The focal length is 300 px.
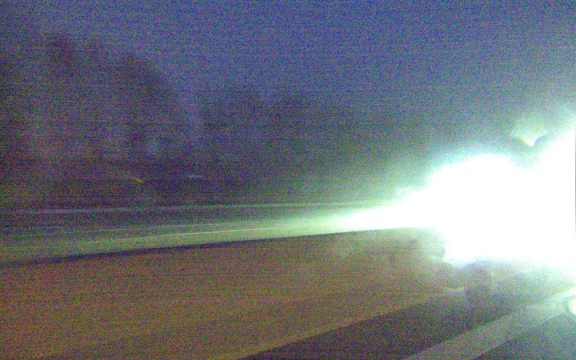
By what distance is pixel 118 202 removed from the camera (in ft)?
90.0

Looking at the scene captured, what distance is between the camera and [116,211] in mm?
25177

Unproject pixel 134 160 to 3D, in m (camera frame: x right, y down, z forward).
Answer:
(-18.00, -2.34, 34.10)

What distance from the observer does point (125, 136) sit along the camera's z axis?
35353mm

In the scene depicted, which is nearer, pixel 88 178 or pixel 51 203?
pixel 51 203

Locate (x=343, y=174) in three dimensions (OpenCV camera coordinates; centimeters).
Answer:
(797, -108, 4451)

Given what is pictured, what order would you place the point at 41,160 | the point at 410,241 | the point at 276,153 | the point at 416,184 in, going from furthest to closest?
the point at 416,184 → the point at 276,153 → the point at 41,160 → the point at 410,241

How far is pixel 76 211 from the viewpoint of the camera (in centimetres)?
2365

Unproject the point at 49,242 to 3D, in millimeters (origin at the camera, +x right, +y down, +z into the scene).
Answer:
(-8336, 2004, 10250)

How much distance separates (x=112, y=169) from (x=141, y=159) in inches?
144

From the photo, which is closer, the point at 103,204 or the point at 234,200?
the point at 103,204

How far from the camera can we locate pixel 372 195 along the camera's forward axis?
45.8m

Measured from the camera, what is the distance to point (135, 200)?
28.4m

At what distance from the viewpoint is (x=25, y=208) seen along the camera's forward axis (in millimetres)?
22030

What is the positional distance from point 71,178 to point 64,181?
2.92 ft

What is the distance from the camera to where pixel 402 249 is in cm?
396

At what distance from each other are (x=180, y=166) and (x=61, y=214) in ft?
46.6

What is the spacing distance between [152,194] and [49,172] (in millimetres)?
9452

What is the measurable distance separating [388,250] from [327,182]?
4090 cm

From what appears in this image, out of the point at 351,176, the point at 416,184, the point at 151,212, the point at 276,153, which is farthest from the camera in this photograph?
the point at 416,184

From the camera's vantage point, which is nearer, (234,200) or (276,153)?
(234,200)

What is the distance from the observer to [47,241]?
1033cm

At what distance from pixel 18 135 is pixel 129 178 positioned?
12093mm
